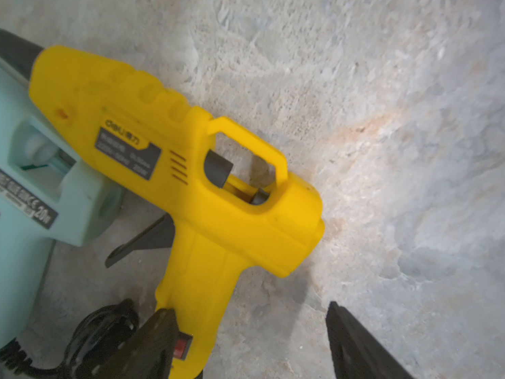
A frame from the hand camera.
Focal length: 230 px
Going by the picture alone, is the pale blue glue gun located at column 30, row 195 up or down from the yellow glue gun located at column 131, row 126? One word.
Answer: Down
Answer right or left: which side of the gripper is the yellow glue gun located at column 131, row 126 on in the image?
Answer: Left
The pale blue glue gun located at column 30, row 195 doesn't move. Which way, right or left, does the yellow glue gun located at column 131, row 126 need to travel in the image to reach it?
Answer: Left
